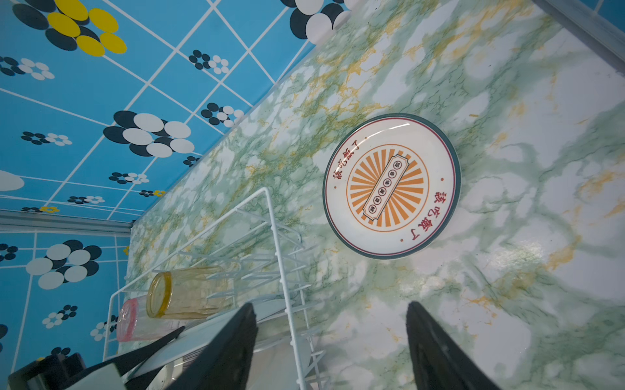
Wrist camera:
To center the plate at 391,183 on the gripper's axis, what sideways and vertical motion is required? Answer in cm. 8.3 right and 3.4 down
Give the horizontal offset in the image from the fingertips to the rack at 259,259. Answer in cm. 12.1 left
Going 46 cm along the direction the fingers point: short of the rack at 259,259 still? nope
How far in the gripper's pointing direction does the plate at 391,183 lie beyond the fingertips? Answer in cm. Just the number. 19.4
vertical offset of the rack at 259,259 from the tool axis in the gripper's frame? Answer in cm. 18.9 down
